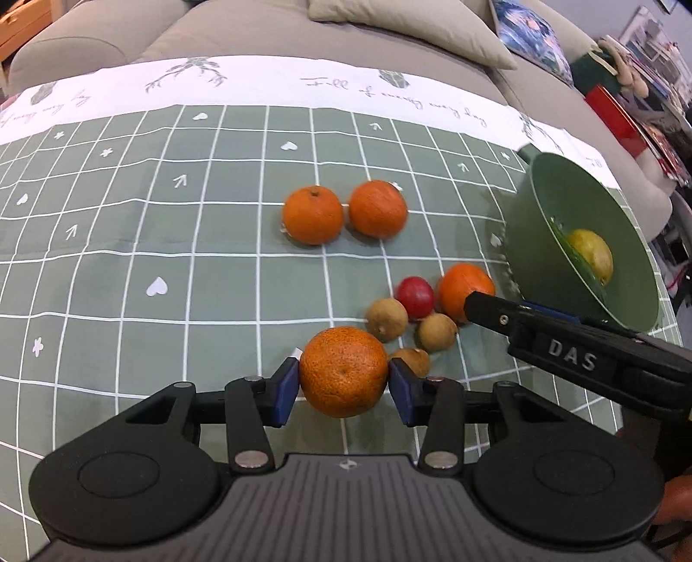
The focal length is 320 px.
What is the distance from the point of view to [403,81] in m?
0.399

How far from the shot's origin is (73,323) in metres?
0.159

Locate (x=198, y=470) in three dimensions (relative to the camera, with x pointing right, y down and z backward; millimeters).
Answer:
(-30, 37, -53)

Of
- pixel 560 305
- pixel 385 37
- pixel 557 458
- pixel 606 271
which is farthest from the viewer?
pixel 385 37

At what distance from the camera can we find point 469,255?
264 mm

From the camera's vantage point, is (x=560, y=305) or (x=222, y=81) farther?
(x=222, y=81)

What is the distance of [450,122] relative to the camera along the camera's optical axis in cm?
36.9

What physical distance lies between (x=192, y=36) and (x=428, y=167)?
0.468 m

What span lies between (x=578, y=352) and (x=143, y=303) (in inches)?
9.32

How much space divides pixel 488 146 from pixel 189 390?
16.76 inches

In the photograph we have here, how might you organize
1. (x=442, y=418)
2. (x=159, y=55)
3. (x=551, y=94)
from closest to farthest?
(x=442, y=418)
(x=159, y=55)
(x=551, y=94)

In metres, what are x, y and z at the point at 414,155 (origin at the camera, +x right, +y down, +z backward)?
(0.069, -0.138, -0.310)

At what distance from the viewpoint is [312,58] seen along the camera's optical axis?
38.3cm

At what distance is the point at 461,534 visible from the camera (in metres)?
0.040

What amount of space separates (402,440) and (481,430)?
2.39 inches

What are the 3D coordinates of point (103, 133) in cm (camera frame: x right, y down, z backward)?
(-25.8, -16.5, -23.8)

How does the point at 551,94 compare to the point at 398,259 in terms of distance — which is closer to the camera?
the point at 398,259

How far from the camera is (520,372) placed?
224 mm

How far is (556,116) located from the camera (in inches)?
21.50

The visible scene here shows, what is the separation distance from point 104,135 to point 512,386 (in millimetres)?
393

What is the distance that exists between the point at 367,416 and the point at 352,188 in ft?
0.600

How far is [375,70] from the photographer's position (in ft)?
1.309
